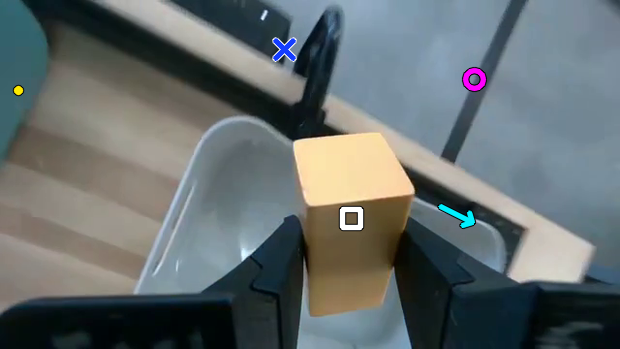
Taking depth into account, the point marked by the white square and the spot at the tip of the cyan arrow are 150 millimetres apart.
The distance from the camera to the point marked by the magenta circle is 1296 millimetres.
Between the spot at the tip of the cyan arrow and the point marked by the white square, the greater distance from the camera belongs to the spot at the tip of the cyan arrow.
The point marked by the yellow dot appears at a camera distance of 178 millimetres.
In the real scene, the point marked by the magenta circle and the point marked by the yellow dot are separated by 1437 millimetres, point to point.
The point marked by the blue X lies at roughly 603 millimetres from the camera.
